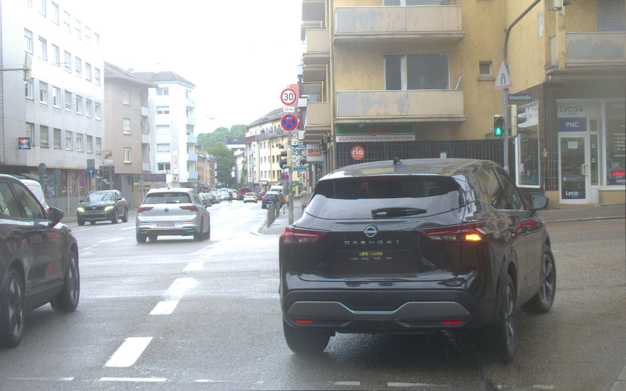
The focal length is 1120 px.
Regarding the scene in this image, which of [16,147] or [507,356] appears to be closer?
[507,356]

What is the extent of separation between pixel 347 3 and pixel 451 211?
3197 centimetres

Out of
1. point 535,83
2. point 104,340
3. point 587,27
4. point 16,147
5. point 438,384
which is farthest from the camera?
point 16,147

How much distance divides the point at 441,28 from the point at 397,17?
1.55 m

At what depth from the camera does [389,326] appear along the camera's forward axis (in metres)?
8.10

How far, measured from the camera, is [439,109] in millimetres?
38288

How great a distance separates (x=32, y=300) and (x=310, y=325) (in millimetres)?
3275

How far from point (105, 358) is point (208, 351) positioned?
872 millimetres

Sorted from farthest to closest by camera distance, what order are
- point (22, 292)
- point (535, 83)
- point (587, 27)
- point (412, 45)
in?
point (412, 45) → point (535, 83) → point (587, 27) → point (22, 292)

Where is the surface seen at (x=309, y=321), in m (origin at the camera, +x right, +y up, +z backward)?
(-0.01, -0.95, -8.20)

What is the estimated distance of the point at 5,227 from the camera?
8998 millimetres

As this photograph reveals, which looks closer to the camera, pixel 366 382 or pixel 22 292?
pixel 366 382

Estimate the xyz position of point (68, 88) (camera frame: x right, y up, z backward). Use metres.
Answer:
(-16.60, 7.04, -76.55)

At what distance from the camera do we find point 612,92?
33.6 metres

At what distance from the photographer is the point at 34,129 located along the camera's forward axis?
2599 inches

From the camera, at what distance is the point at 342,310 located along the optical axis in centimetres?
822

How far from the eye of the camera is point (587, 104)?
3403 centimetres

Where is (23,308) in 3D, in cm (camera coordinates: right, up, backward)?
(-248, -101, -963)

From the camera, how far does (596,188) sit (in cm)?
3404

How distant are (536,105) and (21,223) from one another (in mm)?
28703

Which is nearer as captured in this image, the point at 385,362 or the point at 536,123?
the point at 385,362

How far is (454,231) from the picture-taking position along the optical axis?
8050 millimetres

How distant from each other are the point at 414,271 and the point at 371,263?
0.32 m
